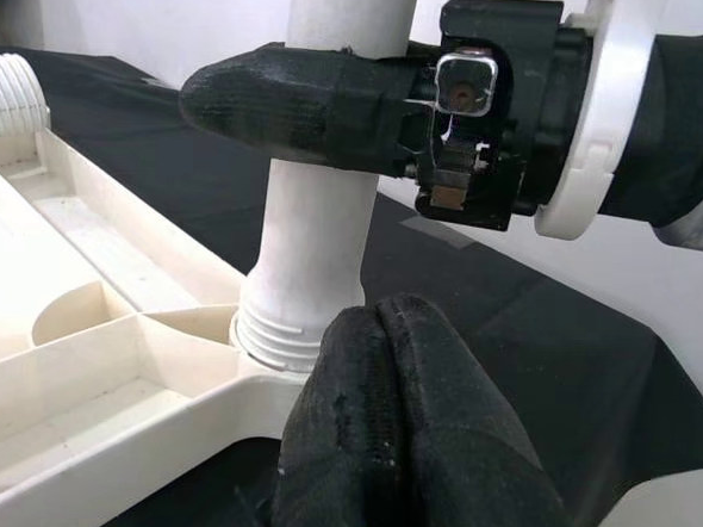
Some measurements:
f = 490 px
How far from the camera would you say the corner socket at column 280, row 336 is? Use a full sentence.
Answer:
The distance between the lens and the corner socket at column 280, row 336 is 15.2 cm.
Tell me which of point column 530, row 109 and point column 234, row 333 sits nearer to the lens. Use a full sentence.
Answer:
For point column 530, row 109 versus point column 234, row 333, closer to the camera is point column 530, row 109.
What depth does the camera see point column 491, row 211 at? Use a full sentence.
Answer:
The distance between the lens and point column 491, row 211 is 11.4 cm.
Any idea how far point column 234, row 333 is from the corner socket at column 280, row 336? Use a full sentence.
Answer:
The Euclidean distance from point column 234, row 333 to the corner socket at column 280, row 336 measures 2.2 cm.
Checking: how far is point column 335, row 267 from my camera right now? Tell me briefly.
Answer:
The depth of point column 335, row 267 is 14.6 cm.
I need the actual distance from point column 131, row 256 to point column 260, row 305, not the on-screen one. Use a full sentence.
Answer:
distance from point column 131, row 256 to point column 260, row 305 is roughly 14.1 cm
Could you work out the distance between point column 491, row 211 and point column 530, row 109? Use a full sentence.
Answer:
The direct distance between point column 491, row 211 and point column 530, row 109 works out to 2.5 cm.
